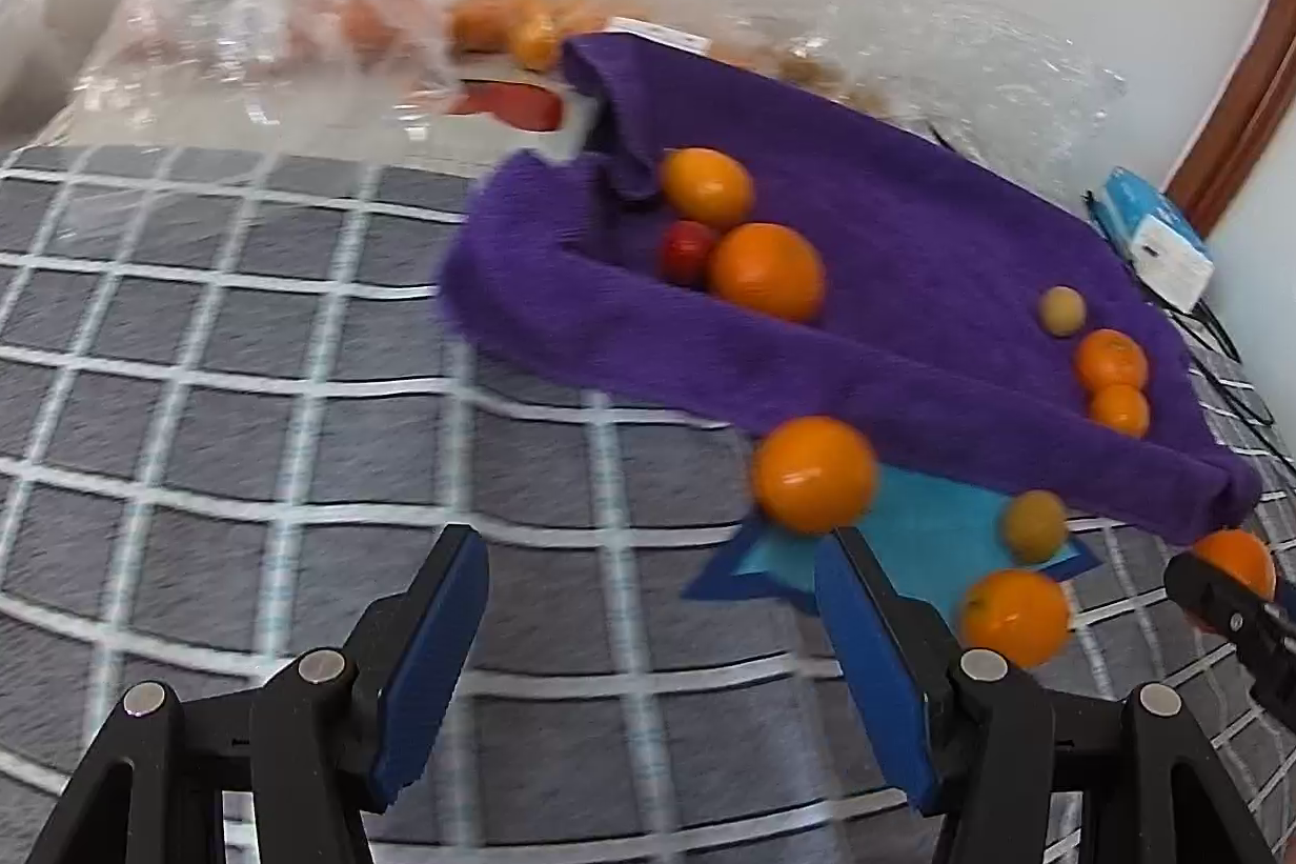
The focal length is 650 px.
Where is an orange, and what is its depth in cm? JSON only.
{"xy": [813, 476], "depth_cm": 16.6}
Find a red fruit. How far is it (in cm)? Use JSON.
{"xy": [687, 253], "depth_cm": 21.9}
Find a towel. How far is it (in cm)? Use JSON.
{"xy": [927, 295], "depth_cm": 27.8}
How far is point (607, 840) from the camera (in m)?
0.109
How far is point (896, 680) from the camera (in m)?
0.073
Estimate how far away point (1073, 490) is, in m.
0.213
